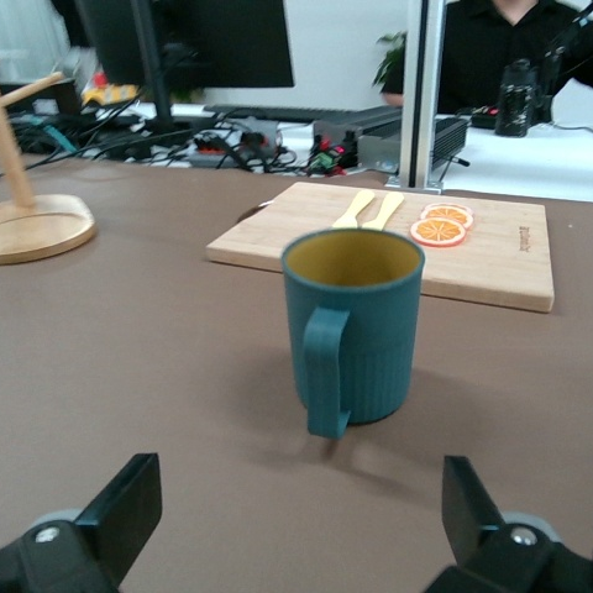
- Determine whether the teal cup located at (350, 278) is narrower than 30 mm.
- no
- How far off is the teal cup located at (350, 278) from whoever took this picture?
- Looks like 314 mm.
